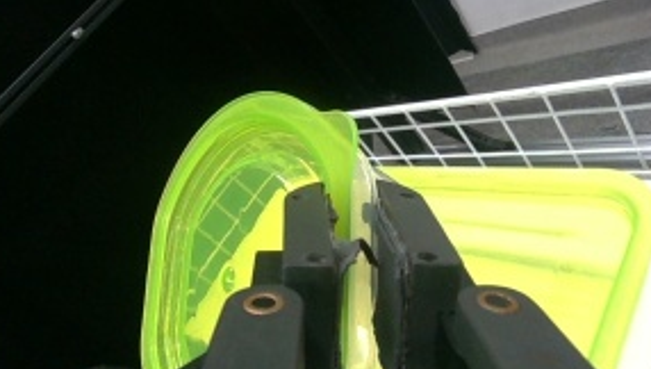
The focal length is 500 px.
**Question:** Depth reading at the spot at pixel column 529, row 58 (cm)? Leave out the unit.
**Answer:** 181.8

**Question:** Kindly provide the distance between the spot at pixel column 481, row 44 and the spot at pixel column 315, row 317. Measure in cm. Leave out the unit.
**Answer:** 214.7

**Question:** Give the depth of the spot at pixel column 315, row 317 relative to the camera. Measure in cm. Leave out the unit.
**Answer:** 8.3

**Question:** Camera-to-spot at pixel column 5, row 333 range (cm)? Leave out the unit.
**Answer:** 101.1

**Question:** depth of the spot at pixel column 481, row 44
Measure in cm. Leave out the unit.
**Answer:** 204.7

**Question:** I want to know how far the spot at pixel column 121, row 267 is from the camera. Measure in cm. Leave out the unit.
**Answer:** 115.8

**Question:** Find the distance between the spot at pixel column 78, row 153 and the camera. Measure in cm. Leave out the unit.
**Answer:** 108.2

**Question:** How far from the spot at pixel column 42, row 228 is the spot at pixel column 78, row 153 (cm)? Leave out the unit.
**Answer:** 18.1

